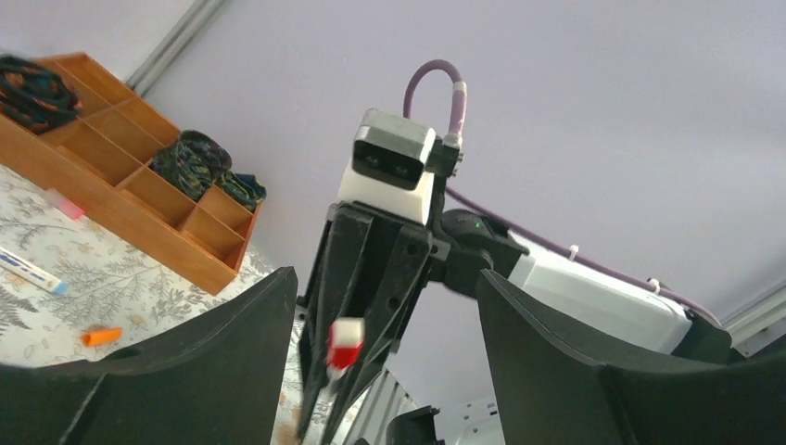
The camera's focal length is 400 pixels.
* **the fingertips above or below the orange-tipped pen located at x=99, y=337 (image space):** above
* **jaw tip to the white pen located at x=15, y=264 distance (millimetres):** 392
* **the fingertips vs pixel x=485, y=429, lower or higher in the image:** higher
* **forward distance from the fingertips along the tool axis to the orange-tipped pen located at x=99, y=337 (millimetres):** 74
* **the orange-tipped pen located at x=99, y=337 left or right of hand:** left
